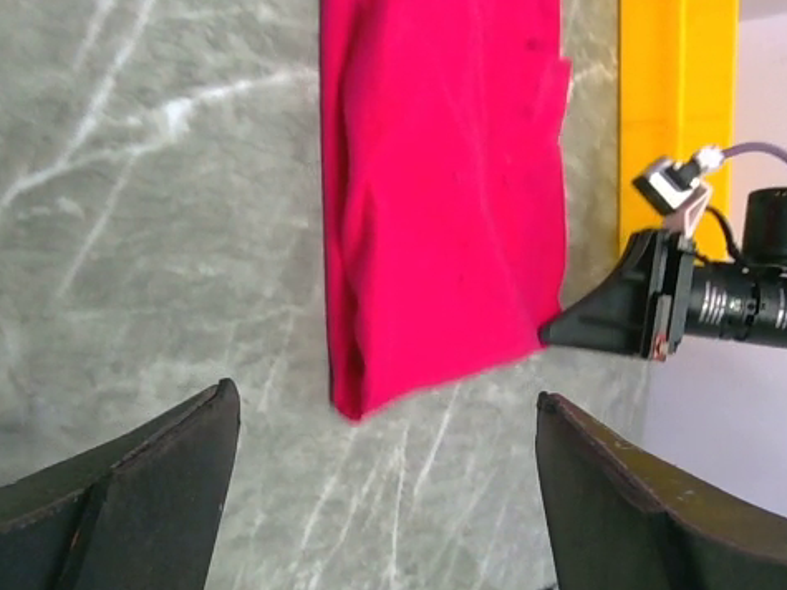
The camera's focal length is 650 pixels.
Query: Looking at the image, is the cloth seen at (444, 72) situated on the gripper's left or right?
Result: right
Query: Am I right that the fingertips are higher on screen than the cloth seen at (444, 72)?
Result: no
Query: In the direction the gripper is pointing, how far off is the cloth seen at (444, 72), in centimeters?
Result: 26.0
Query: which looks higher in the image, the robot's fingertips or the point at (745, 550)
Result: the robot's fingertips
